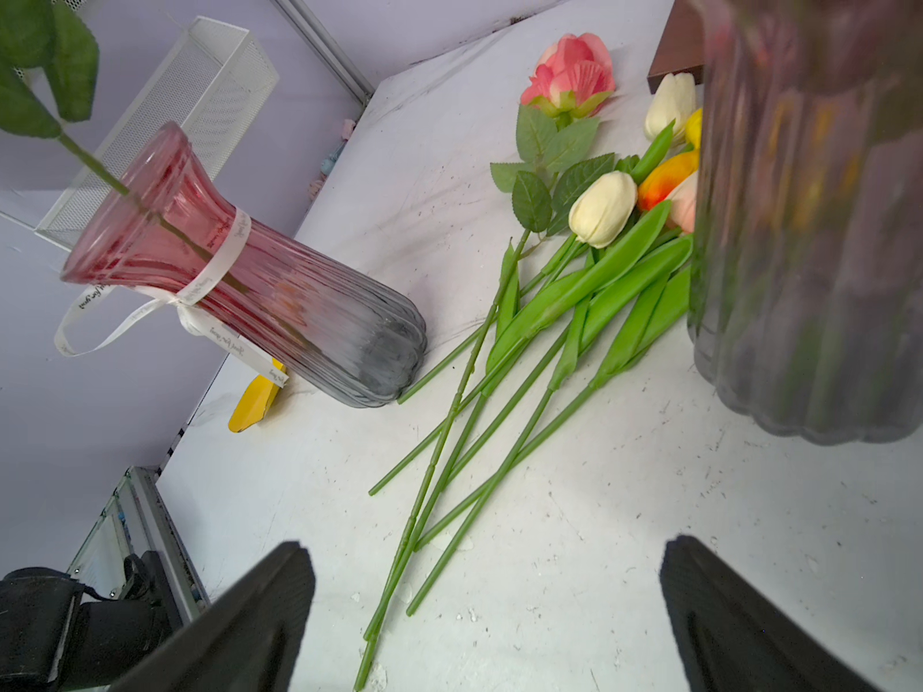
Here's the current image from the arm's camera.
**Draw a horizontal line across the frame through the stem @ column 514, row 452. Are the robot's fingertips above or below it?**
below

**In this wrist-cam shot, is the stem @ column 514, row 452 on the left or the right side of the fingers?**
right

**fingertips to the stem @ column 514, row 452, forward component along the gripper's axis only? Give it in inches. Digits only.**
5.3

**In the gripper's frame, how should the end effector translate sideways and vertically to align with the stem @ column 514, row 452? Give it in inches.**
right by 0.7; down by 3.5

